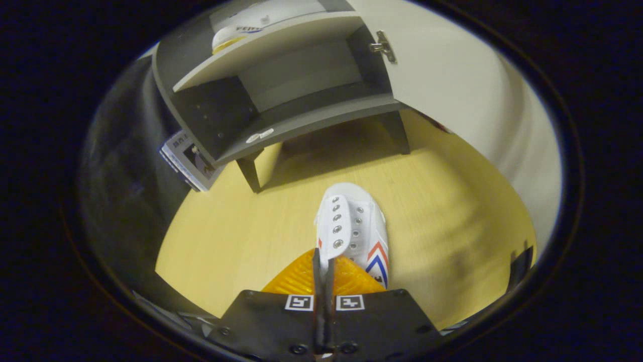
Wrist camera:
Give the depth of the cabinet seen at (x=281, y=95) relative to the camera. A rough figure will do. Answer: 412 millimetres
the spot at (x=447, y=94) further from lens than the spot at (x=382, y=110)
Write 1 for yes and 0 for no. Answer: 0
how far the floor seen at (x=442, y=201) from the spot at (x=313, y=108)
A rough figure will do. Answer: 295 millimetres
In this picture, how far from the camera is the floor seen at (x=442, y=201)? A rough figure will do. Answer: 212 millimetres
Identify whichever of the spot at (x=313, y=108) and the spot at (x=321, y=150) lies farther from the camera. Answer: the spot at (x=321, y=150)
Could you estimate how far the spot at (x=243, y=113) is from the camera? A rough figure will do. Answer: 352 millimetres
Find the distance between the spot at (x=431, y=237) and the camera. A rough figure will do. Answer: 183 millimetres
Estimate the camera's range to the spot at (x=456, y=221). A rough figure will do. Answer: 181 millimetres
